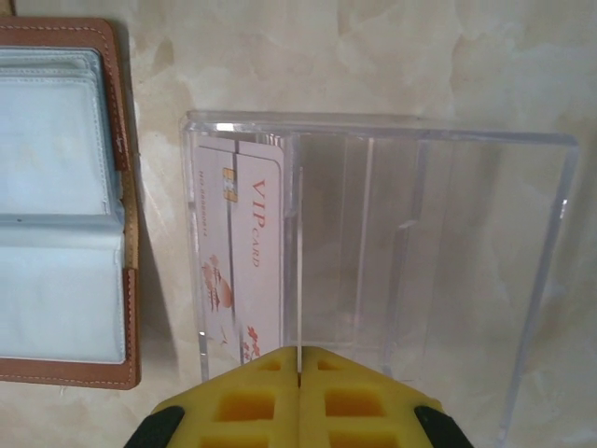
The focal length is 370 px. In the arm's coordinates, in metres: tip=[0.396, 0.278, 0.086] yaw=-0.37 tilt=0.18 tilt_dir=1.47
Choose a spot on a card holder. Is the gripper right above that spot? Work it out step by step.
Card holder: pixel (127, 309)
Spot straight below the gripper: (307, 261)
Offset right in the picture ≈ -0.080 m
Offset up in the picture ≈ -0.019 m
Picture right, in the arm's axes = (cos(yaw), sin(yaw)) = (cos(-0.37), sin(-0.37)) = (0.932, -0.362)
Picture up, in the arm's axes = (-sin(yaw), cos(yaw)) = (0.362, 0.932)
Move = offset right · picture right + offset up · picture up = -0.080 · (0.932, -0.362) + (-0.019) · (0.362, 0.932) = (-0.081, 0.011) m
Target = tip + move = (0.396, 0.278) + (-0.081, 0.011) = (0.315, 0.289) m
Distance to move = √((-0.081)² + 0.011²) = 0.082 m
Lined up (within 0.02 m)? 0.082 ≥ 0.02, so no
